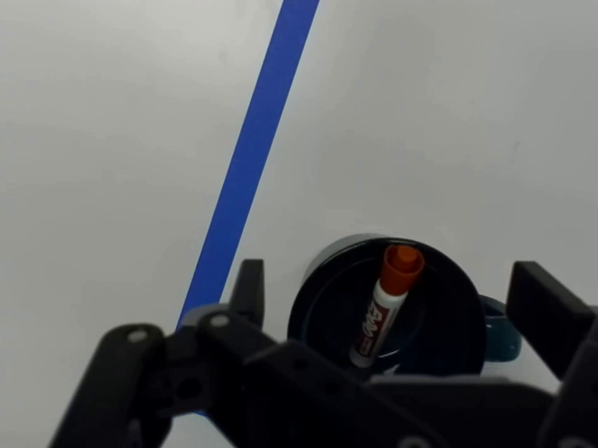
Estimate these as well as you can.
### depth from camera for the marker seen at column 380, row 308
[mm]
247 millimeters from the camera.

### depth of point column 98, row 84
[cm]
It's about 32.0 centimeters away.

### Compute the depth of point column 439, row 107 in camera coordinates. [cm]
Maybe 31.3 centimeters.

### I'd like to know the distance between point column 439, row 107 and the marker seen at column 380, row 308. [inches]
Somewhere around 6.0 inches.

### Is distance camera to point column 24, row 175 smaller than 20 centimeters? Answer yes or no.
No.

